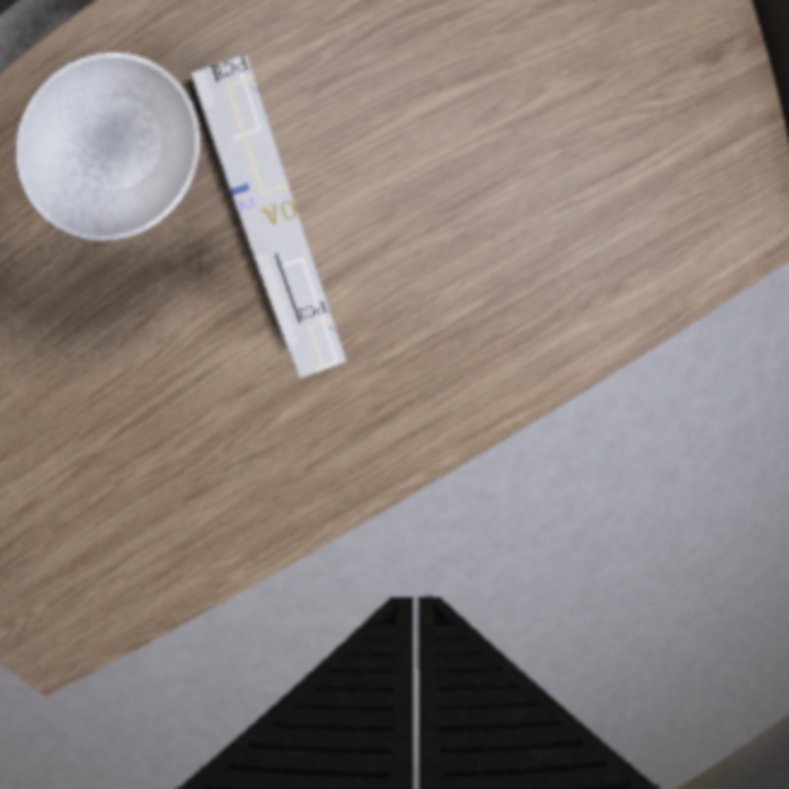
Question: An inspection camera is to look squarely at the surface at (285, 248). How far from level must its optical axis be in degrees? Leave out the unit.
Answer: 90

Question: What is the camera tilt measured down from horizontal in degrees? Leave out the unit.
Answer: 59

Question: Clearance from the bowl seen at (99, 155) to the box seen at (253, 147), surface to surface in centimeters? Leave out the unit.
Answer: 0.8

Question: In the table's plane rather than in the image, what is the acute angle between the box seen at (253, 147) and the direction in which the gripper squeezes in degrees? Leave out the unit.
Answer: 77

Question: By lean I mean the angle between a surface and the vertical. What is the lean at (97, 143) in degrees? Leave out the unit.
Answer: 90

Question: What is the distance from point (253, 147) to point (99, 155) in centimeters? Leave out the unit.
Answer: 13.8

